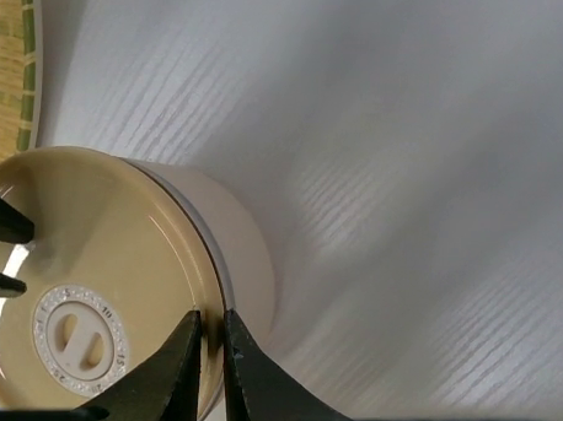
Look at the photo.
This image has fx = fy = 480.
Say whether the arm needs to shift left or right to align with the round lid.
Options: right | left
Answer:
left
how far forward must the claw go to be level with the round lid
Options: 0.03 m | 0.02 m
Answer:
0.02 m
